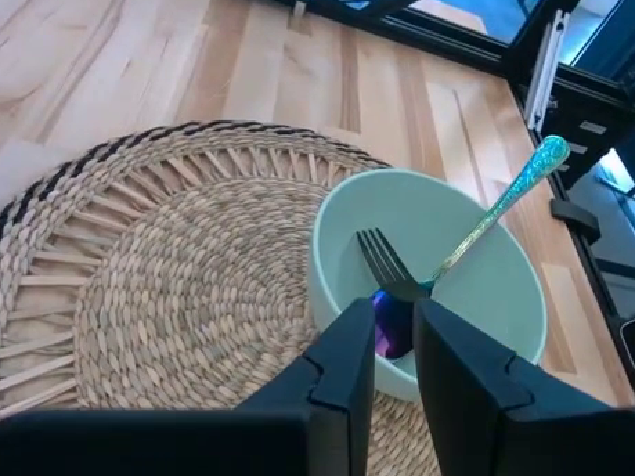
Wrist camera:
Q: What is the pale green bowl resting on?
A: A round woven placemat
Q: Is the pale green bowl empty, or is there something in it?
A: The bowl is not empty; it has utensils in it.
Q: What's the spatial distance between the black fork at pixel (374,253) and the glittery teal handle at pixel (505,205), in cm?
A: 9.7 cm
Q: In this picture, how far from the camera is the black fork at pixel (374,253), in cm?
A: 30.9 cm
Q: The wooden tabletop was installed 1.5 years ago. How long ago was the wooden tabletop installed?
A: The wooden tabletop was installed 1.5 years ago.
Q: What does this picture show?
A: A pale green bowl holding a dark fork and a utensil with a glittery teal handle sits on a round woven placemat on a wooden table, with black gripper fingers in front.
